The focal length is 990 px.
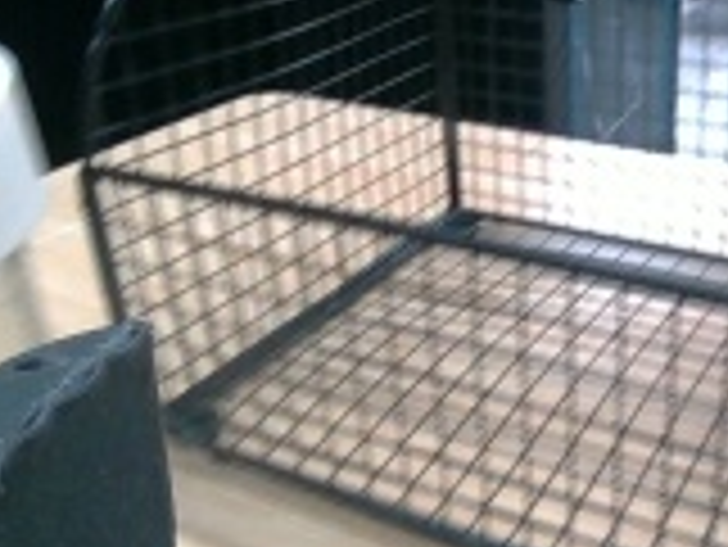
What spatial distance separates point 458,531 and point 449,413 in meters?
0.066

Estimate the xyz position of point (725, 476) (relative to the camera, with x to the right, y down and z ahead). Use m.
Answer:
(0.115, 0.065, 0.298)

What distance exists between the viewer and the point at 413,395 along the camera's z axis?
0.362 meters

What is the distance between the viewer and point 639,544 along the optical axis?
0.907 ft

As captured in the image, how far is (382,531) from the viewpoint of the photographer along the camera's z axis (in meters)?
0.301

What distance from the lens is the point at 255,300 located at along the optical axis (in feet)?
1.470

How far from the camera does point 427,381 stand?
1.207 ft

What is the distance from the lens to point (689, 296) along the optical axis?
0.670 feet

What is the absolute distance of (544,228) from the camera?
47.6 cm

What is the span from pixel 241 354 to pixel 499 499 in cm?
13.0

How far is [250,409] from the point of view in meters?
0.368

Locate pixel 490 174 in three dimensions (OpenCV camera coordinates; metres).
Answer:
(0.071, -0.055, 0.546)

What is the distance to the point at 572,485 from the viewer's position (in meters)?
0.303

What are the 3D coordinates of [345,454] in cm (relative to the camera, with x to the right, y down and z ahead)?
(-0.5, 6.1, 33.7)

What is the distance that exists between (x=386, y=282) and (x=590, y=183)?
14.6 cm
